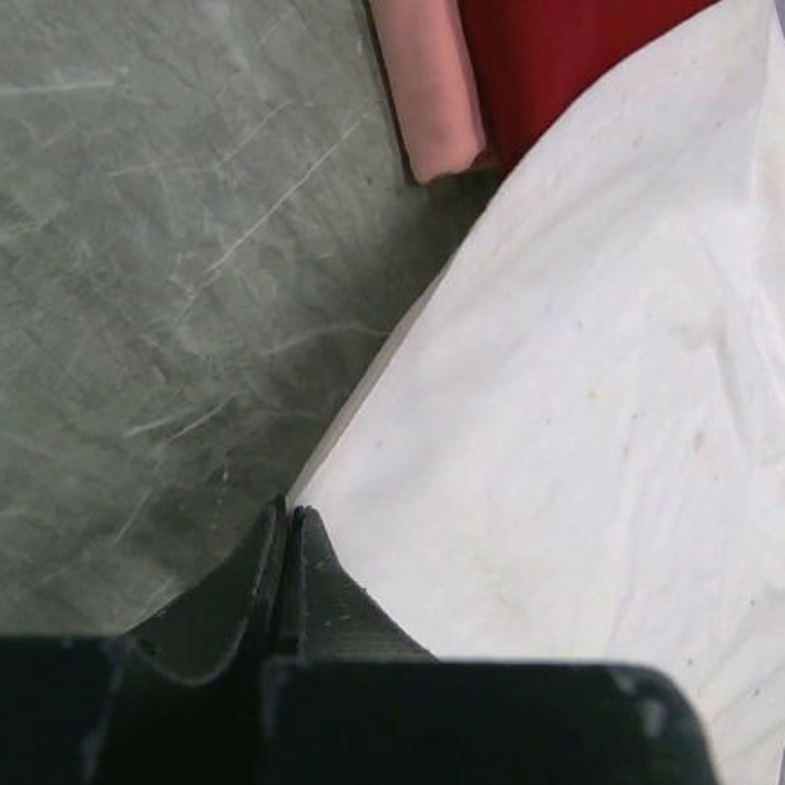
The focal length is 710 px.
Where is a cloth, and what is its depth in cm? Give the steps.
Pixel: (419, 31)
Edges: (392, 93), (471, 74)
Size in pixels = sqrt((471 - 392)^2 + (93 - 74)^2) = 81 px
Actual size ≈ 2.8 cm
Depth = focal length * actual size / size in pixels = 710 * 2.8 / 81 = 24.5 cm
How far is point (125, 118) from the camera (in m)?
0.204
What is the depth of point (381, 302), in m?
0.275
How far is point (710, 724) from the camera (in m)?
0.545
